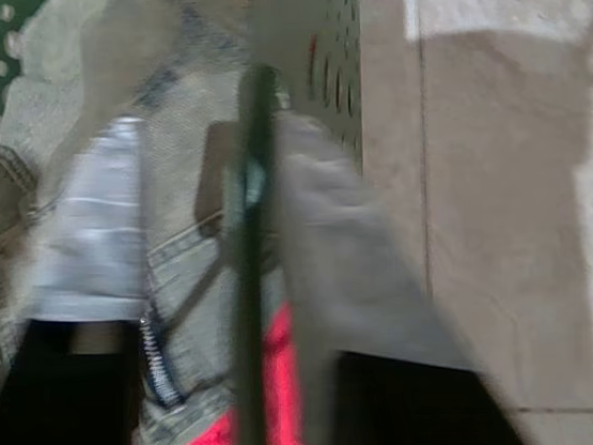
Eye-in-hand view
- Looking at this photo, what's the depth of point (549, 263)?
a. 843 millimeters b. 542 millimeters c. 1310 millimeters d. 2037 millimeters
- b. 542 millimeters
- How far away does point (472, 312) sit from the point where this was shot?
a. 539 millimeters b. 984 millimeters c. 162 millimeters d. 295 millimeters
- a. 539 millimeters
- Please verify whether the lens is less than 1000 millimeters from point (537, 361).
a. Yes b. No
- a. Yes
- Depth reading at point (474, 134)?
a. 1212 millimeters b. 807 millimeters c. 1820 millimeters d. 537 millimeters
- d. 537 millimeters
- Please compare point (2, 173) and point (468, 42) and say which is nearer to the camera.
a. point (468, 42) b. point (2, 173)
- b. point (2, 173)
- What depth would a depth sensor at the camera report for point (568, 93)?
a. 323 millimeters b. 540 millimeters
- b. 540 millimeters
